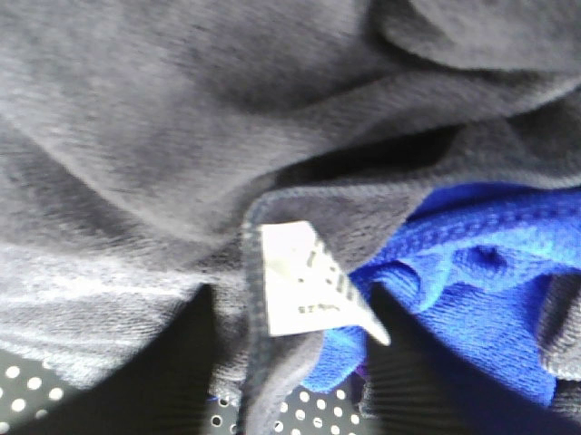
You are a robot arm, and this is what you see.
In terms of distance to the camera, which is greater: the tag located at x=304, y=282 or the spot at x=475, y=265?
the spot at x=475, y=265
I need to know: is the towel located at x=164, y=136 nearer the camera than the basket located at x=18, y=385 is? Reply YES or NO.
YES
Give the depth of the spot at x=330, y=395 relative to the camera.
25.6 centimeters
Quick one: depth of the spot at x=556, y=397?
15.3 centimeters
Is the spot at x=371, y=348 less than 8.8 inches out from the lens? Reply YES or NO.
YES
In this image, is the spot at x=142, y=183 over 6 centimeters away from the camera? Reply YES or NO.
YES
